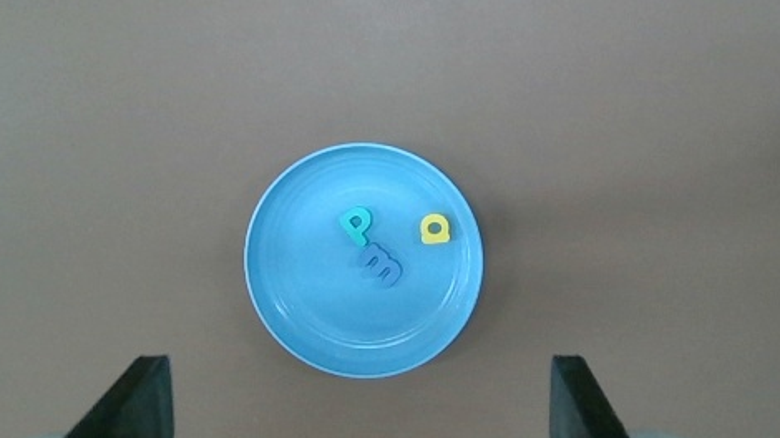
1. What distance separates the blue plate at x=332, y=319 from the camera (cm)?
55.1cm.
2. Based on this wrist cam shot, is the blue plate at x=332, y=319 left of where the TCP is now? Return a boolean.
True
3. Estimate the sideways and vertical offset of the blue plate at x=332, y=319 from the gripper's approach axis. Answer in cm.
5.1cm left, 13.7cm down.
